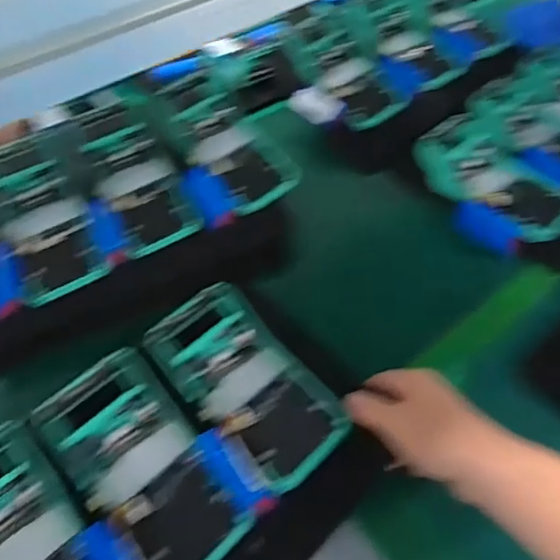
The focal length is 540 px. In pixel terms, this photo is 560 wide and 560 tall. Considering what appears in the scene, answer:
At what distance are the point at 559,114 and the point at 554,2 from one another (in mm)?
291

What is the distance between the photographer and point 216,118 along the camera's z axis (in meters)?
0.610

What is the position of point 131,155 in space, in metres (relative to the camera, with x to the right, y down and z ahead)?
(-0.163, -0.141, 0.594)

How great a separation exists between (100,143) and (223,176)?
13.5 centimetres

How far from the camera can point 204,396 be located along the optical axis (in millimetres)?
468

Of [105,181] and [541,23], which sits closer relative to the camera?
[105,181]

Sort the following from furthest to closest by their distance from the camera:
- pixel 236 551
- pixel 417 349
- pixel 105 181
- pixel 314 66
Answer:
pixel 314 66 → pixel 105 181 → pixel 417 349 → pixel 236 551

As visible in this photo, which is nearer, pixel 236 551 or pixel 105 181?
pixel 236 551

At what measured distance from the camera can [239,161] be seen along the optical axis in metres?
0.603

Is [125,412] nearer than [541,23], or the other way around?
[125,412]

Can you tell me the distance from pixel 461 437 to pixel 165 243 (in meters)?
0.347

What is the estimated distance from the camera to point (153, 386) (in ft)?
1.518

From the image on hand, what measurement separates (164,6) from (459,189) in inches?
18.17

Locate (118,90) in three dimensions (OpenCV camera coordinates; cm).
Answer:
(-26.1, -31.1, 86.3)

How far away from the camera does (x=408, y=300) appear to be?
1.759ft

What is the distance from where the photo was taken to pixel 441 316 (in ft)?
1.696

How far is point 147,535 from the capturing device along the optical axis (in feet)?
1.316

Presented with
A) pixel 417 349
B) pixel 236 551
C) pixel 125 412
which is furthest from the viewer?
pixel 417 349

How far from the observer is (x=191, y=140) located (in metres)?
0.614

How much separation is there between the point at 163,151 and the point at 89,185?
3.42 inches

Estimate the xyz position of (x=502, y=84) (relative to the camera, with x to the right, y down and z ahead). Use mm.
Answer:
(283, -249, 635)

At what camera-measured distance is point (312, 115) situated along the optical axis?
67.8cm

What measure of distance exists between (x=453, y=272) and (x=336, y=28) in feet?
1.288
